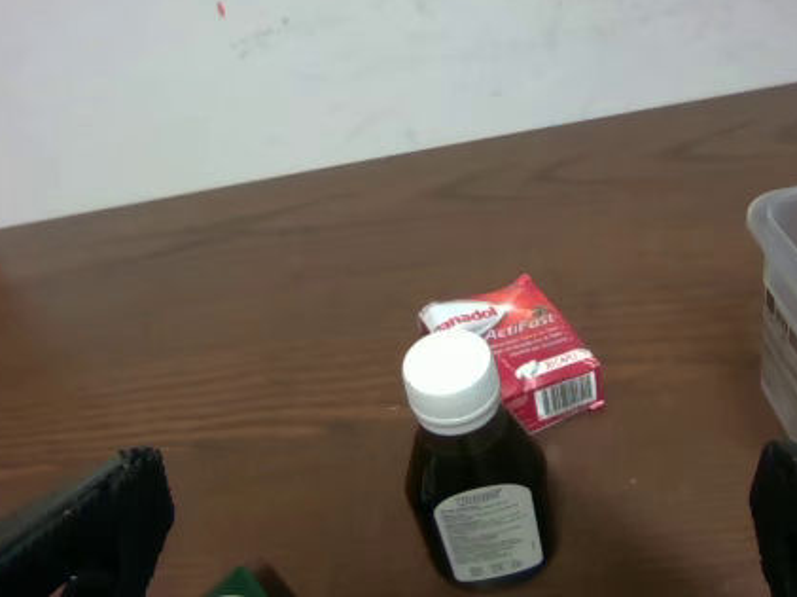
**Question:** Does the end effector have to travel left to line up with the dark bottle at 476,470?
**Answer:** no

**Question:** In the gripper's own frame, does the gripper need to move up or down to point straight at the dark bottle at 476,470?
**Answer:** down

